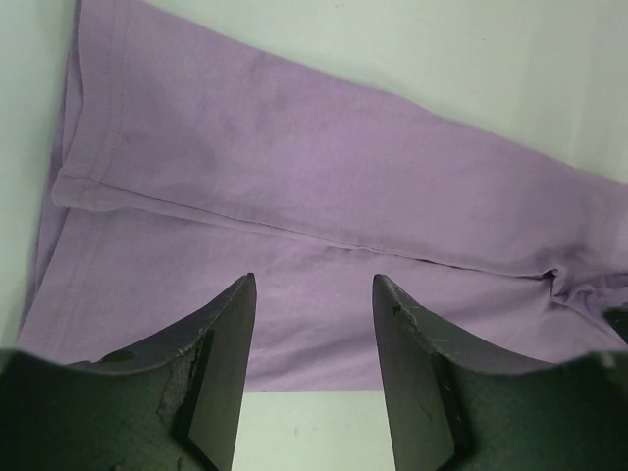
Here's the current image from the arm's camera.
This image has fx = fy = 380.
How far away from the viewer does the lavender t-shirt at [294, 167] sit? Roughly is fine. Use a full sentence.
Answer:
In this image, the depth of the lavender t-shirt at [294, 167] is roughly 26 cm.
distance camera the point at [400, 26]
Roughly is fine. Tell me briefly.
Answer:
The camera depth at the point at [400, 26] is 28 cm.
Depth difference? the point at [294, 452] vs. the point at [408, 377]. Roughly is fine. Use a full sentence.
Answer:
Compared with the point at [408, 377], the point at [294, 452] is farther from the lens by 19 cm.
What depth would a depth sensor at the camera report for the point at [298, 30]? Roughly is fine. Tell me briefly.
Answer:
The camera depth at the point at [298, 30] is 25 cm.
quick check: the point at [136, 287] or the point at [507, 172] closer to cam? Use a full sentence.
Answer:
Of the point at [136, 287] and the point at [507, 172], the shallower in depth is the point at [136, 287].
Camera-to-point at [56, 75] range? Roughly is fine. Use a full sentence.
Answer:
Measured from the camera, the point at [56, 75] is 21 cm away.
